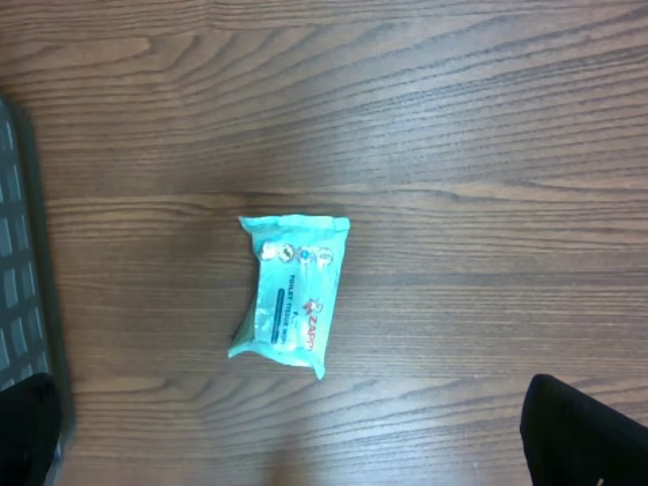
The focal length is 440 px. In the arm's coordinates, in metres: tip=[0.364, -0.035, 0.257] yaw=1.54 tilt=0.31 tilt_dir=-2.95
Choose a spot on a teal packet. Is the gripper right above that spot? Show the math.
Teal packet: at (299, 242)
Going straight down, the gripper lands at: (307, 237)
Gap right in the picture ≈ -0.007 m
Gap up in the picture ≈ -0.004 m
Picture right, in the arm's axes = (cos(yaw), sin(yaw)) = (cos(1.54), sin(1.54)) = (0.031, 1.000)
Picture up, in the arm's axes = (-sin(yaw), cos(yaw)) = (-1.000, 0.031)
Move = gap right × picture right + gap up × picture up = -0.007 × (0.031, 1.000) + (-0.004) × (-1.000, 0.031) = (0.004, -0.007) m
New position = tip + move = (0.364, -0.035) + (0.004, -0.007) = (0.368, -0.042) m
Length of the move = √(0.004² + (-0.007)²) = 0.008 m
Lined up (within 0.02 m)? 0.008 < 0.02, so yes
